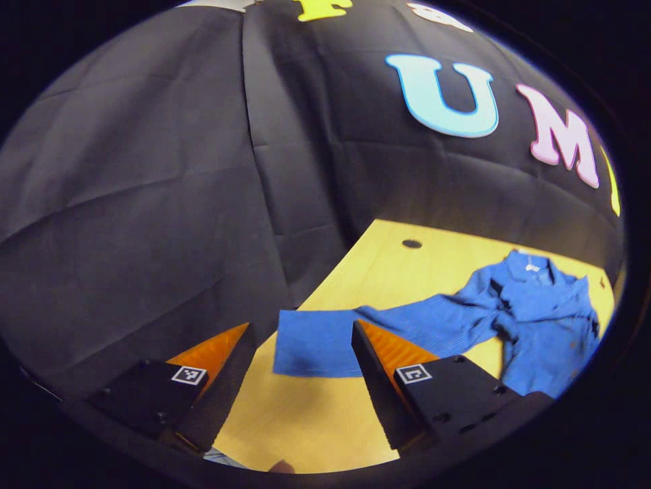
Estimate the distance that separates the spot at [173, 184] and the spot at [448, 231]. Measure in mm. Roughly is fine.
795 mm.

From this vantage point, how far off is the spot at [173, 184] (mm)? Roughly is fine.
433 mm.

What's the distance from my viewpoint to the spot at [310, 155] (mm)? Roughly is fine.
637 mm.

